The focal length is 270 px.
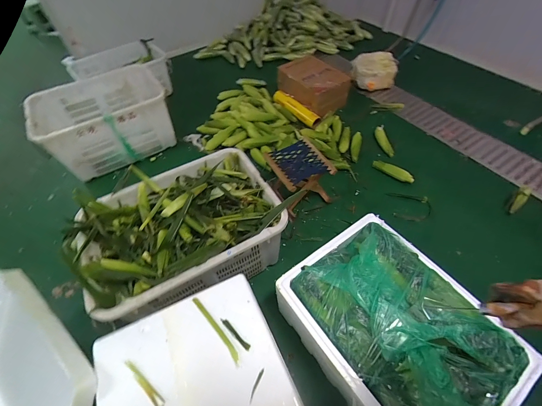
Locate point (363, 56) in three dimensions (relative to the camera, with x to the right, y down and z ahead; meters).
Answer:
(0.700, -1.109, 2.041)

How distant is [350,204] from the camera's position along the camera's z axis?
1.40 meters

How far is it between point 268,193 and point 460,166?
3.970 feet

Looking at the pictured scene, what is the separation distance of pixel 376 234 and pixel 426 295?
22.5cm

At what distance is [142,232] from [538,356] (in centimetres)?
121.3

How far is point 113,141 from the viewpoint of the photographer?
1.51 m

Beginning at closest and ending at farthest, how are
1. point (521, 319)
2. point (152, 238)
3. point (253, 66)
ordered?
point (521, 319) < point (152, 238) < point (253, 66)

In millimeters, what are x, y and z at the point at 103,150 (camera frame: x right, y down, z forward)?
(-947, -299, 1525)

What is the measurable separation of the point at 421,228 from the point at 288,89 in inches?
49.42

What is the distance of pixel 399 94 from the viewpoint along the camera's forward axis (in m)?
1.99

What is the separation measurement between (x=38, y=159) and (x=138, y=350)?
156.4cm

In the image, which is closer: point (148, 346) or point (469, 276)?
point (148, 346)

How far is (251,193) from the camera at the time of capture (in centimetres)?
107.9

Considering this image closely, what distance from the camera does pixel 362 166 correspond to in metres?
1.57

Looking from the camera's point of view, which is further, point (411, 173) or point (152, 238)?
point (411, 173)

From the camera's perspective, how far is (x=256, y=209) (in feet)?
3.43

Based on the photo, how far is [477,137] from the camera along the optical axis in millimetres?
1656

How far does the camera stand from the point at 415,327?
72.2cm

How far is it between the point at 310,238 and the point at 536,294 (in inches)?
36.51

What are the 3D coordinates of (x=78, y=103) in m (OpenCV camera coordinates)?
(-1.180, -0.608, 1.648)

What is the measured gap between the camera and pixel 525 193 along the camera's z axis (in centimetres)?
136.0

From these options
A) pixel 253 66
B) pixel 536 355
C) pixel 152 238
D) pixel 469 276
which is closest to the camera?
pixel 536 355

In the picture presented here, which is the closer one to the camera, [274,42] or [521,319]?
[521,319]
